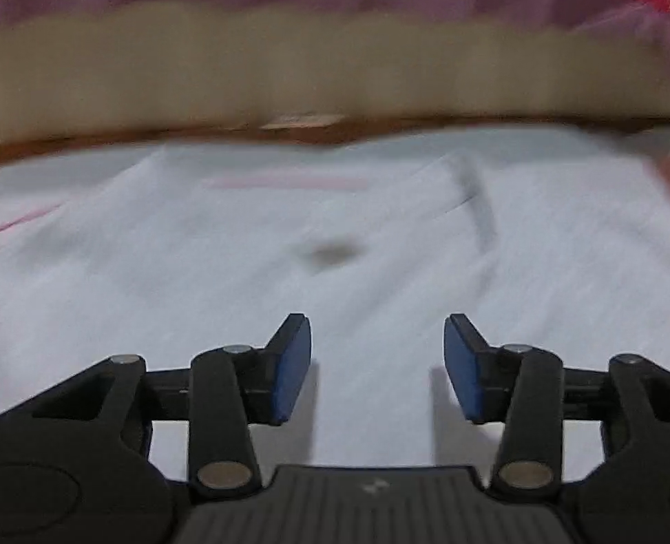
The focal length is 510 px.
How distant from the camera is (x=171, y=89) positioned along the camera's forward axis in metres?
0.26

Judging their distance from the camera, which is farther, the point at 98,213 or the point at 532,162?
the point at 532,162

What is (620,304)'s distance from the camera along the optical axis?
0.803 ft

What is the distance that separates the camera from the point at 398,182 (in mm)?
278

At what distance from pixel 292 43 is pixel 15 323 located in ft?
0.65

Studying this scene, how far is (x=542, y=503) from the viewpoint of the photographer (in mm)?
59

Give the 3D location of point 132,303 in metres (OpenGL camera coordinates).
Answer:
(-0.088, -0.015, -0.211)

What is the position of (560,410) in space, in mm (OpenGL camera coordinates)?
(38, -25, -80)

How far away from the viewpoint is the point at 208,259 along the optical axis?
9.09 inches

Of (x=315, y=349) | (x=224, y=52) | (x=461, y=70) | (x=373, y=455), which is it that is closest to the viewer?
(x=373, y=455)

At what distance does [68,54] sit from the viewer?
0.719 ft

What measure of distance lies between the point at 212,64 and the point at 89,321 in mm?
146

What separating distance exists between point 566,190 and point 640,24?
4.61 inches

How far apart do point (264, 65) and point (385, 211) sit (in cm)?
10.4

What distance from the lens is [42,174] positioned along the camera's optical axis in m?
0.24

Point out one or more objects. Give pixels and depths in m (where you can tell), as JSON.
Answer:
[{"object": "pale white garment", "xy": [244, 277], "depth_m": 0.229}, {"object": "tan band", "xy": [230, 78]}]

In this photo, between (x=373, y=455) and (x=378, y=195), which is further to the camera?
(x=378, y=195)

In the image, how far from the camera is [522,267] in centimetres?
25.4
